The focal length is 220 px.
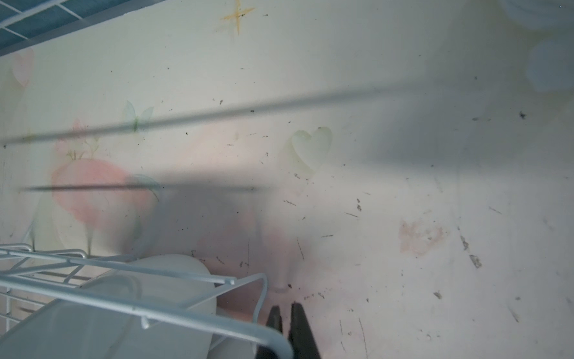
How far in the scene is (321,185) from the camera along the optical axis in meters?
0.176

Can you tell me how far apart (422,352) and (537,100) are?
0.567 feet

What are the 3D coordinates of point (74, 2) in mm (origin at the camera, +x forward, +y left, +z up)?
(273, 258, 200)

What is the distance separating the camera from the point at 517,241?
140 mm

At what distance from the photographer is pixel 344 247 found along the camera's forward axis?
0.552 feet

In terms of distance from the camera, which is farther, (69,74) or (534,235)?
(69,74)

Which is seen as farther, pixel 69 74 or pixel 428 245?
pixel 69 74

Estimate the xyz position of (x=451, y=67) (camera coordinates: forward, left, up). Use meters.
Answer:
(0.155, -0.113, 0.072)

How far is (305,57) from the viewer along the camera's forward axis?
0.186 metres

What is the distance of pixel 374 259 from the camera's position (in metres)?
0.162

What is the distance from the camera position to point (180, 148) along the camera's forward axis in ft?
0.720

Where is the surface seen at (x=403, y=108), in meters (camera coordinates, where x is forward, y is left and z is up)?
(0.162, -0.085, 0.048)

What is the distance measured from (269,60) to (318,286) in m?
0.183

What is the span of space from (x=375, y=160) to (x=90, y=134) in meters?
0.316

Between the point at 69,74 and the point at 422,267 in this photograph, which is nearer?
the point at 422,267

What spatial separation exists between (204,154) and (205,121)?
2.9cm

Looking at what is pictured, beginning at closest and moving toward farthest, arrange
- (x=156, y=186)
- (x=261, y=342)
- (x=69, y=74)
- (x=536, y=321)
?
(x=261, y=342), (x=536, y=321), (x=156, y=186), (x=69, y=74)

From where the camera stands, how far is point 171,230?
218 millimetres

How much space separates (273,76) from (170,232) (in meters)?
0.173

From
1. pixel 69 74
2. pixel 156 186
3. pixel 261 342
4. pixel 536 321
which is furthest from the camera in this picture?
pixel 69 74

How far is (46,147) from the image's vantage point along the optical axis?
11.08 inches

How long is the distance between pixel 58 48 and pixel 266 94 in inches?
11.75

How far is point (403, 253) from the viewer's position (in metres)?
0.157
